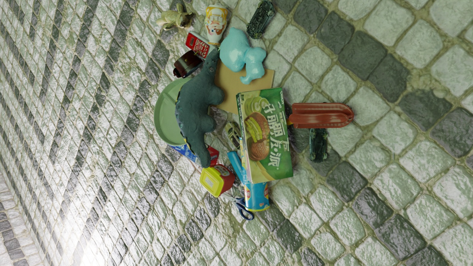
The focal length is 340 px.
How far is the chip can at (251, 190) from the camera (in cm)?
96.1
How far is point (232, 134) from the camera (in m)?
0.997
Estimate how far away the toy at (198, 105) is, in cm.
100.5
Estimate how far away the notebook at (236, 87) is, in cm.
98.9
